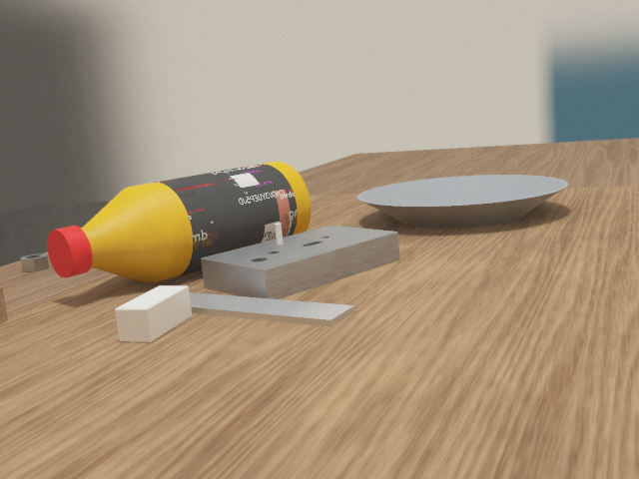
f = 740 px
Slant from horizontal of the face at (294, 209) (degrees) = 89 degrees
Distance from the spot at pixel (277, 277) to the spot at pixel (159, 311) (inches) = 3 inches
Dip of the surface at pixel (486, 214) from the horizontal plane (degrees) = 33 degrees
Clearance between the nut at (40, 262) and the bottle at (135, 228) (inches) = 4 inches
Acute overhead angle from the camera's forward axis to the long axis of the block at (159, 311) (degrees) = 20 degrees
